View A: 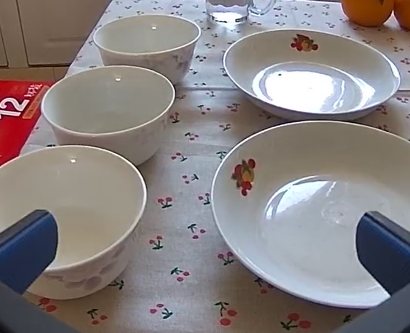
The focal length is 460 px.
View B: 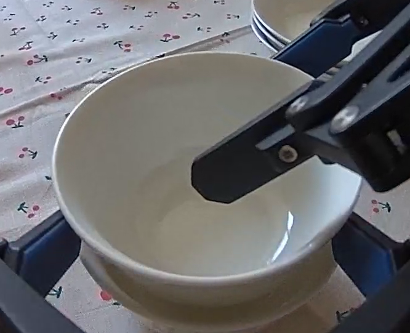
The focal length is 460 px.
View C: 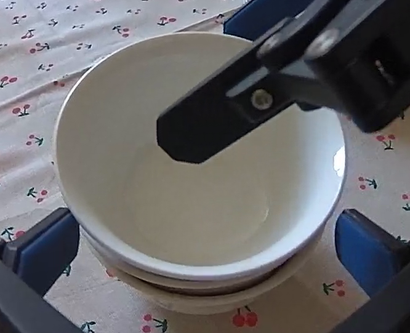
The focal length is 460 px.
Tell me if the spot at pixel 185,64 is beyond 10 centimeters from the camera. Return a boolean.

true

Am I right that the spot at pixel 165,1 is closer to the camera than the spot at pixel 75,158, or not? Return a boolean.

false

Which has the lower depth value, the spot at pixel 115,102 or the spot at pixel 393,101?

the spot at pixel 393,101

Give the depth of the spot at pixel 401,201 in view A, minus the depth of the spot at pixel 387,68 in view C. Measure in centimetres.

24.4 centimeters

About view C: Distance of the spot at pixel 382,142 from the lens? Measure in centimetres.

29.1 centimeters

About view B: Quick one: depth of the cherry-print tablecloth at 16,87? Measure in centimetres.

32.5 centimeters

